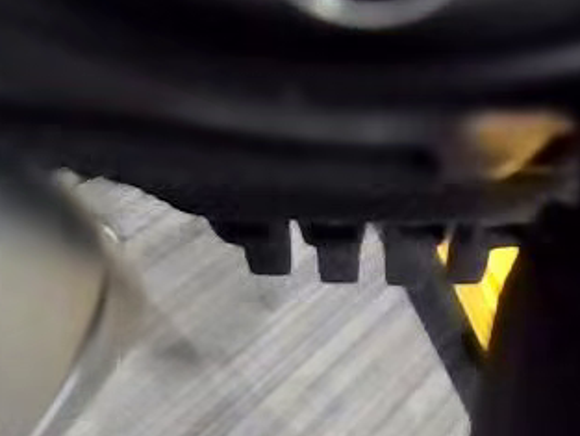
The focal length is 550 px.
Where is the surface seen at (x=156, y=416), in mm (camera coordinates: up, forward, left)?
(-228, 638, 152)

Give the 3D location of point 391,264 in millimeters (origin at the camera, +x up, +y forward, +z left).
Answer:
(-10, 122, -23)

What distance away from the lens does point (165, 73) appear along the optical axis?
0.05 m

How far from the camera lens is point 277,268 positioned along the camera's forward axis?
123 mm

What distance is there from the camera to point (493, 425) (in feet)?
0.19

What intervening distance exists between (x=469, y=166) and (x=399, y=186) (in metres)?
0.01

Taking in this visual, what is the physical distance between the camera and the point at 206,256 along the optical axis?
2.191 ft

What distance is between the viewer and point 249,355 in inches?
27.21

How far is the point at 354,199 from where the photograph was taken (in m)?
0.07

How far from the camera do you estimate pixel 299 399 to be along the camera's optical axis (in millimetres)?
722

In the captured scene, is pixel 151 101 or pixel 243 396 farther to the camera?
pixel 243 396

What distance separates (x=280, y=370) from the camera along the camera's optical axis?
0.71 metres

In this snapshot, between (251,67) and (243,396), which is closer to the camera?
(251,67)

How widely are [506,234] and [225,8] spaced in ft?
0.23

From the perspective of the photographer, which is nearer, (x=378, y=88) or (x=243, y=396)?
(x=378, y=88)

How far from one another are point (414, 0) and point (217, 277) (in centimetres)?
64.1

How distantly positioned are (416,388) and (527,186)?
81.9 cm

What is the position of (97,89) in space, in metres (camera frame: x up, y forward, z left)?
(0.010, 0.052, 0.016)

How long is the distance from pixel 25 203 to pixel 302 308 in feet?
2.02

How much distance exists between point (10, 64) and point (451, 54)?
1.40 inches

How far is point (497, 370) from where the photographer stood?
0.199 feet
